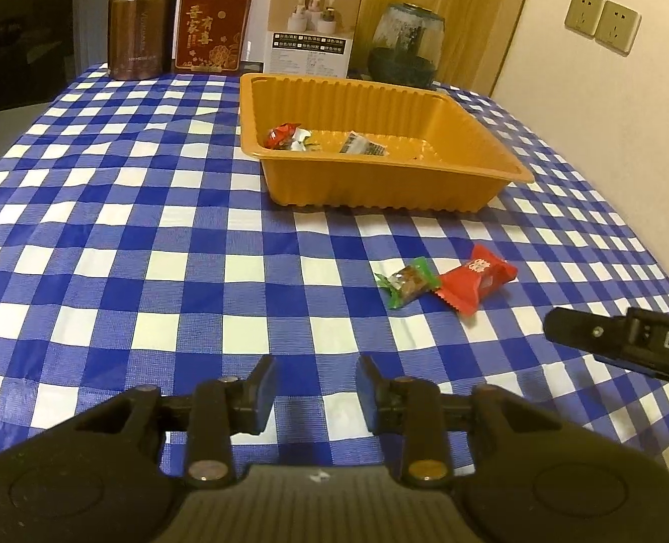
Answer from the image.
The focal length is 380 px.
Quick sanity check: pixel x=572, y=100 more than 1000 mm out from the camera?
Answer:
no
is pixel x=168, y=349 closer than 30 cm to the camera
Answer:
yes
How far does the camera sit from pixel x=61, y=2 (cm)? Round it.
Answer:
52 cm
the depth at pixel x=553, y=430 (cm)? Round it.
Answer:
7 cm
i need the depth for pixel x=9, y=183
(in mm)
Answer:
264 mm
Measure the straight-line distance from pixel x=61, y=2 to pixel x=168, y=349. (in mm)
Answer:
918 mm
